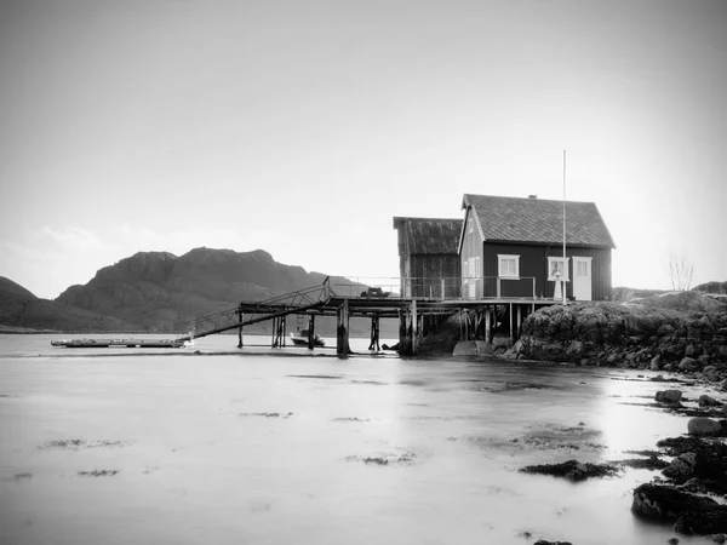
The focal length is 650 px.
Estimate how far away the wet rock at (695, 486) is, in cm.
886.3
